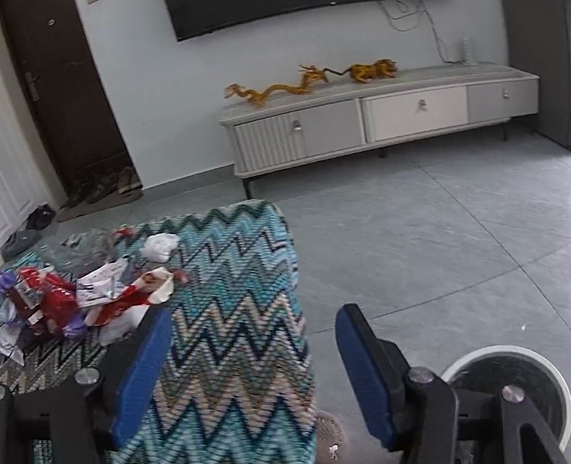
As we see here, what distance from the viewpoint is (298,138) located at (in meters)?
1.474

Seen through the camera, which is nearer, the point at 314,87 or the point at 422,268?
the point at 422,268

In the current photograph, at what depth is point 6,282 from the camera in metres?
0.330

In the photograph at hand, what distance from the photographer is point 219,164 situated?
180.2 centimetres

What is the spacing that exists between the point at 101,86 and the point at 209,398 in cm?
244.7

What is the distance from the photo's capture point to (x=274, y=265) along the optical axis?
0.415 m

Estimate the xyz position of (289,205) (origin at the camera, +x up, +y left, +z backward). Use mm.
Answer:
(118, -17, -1483)

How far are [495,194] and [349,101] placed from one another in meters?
0.765

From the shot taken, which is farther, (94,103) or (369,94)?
(94,103)

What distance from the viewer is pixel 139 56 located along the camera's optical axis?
1418 mm

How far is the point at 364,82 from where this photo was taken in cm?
147.5

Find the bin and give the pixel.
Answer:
(549, 384)

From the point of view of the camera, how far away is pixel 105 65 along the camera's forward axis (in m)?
1.420

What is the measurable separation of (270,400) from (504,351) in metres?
0.406

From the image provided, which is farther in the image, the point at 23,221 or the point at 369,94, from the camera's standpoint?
the point at 23,221

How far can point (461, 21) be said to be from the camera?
4.781 feet

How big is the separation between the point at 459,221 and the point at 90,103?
2449 mm

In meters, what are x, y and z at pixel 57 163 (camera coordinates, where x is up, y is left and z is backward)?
(0.561, 1.860, -2.254)
